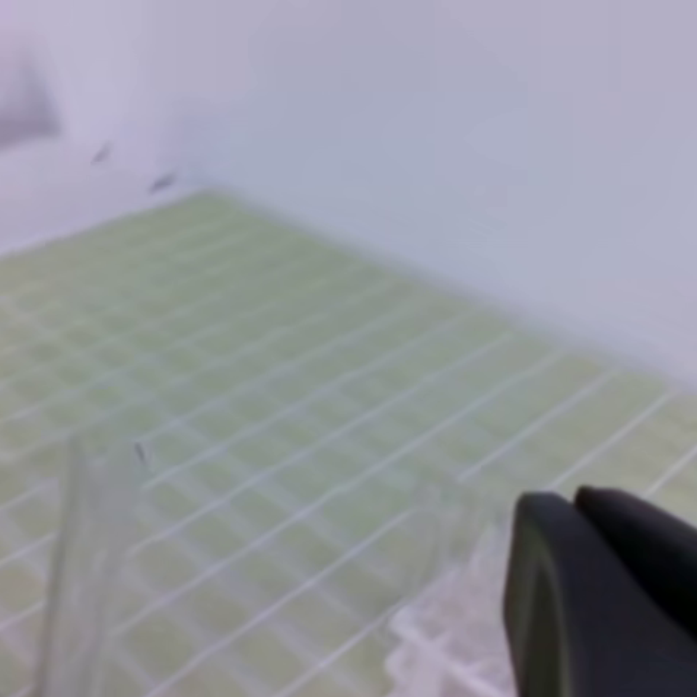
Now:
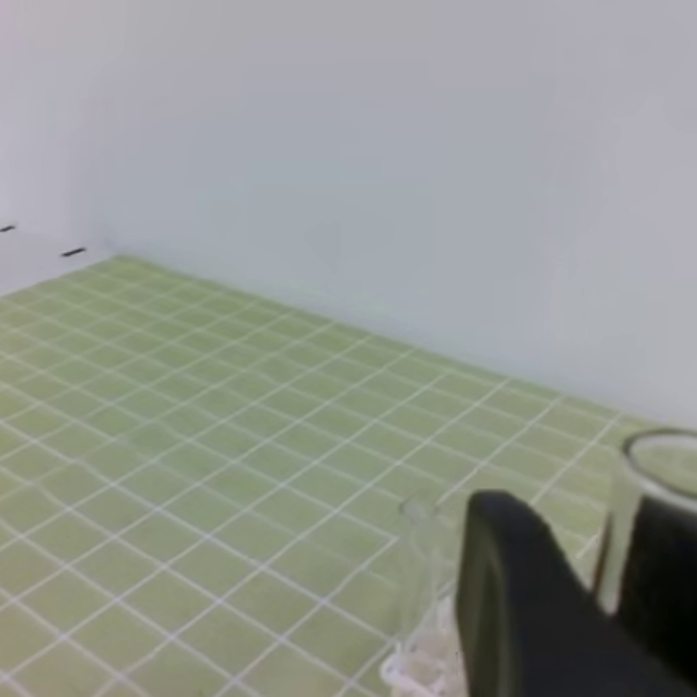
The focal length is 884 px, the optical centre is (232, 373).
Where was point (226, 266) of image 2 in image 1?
[307, 209]
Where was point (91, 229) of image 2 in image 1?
[179, 162]
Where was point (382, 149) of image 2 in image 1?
[468, 103]
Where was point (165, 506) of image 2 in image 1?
[220, 448]
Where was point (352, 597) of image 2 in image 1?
[382, 549]
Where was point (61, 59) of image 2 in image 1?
out of view
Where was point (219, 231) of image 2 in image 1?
[302, 173]
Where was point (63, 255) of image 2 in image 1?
[149, 188]
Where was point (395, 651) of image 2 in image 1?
[409, 604]
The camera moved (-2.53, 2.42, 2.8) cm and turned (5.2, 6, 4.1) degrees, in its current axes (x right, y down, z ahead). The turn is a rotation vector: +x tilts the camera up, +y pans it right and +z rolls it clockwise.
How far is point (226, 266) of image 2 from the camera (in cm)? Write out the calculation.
Match in image 1: (307, 209)
Lens distortion: small
With the camera's turn undone = (307, 209) rotated by (-5.2, -6, -4.1) degrees = (205, 290)
Disparity in y = 290 - 266 = 24 px
Pixels from centre = 290 - 373 = -83 px
Depth = (focal length * move down - pixels from centre * move ahead) / disparity = (884 * 2.42 - (-83) * 2.8) / 24 = (2139.28 - (-232.4)) / 24 = 2371.68 / 24 = 98.8 cm
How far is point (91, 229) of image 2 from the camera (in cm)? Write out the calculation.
Match in image 1: (179, 162)
Lens distortion: small
With the camera's turn undone = (179, 162) rotated by (-5.2, -6, -4.1) degrees = (75, 251)
Disparity in y = 251 - 229 = 22 px
Pixels from centre = 251 - 373 = -122 px
Depth = (focal length * move down - pixels from centre * move ahead) / disparity = (884 * 2.42 - (-122) * 2.8) / 22 = (2139.28 - (-341.6)) / 22 = 2480.88 / 22 = 112.8 cm
